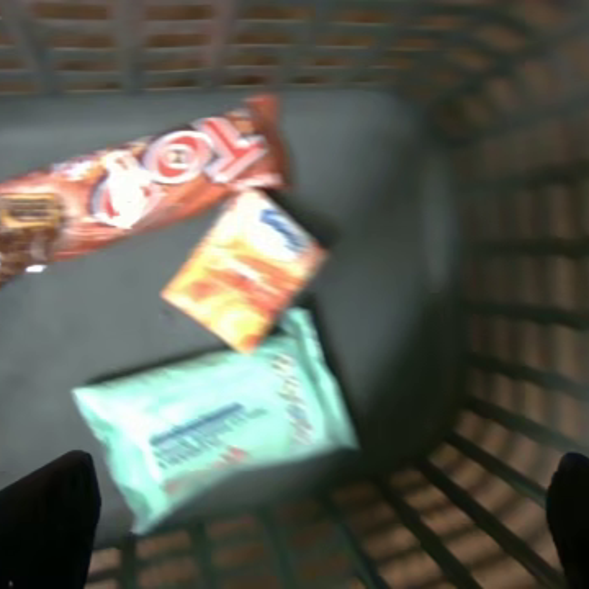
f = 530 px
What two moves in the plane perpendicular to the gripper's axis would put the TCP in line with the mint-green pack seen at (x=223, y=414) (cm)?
5.1 cm to the left, 11.0 cm down.
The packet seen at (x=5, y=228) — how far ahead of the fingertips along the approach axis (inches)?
6.4 in.
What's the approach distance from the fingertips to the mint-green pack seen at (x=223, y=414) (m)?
0.156 m.
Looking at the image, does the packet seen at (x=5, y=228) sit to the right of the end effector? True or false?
False.
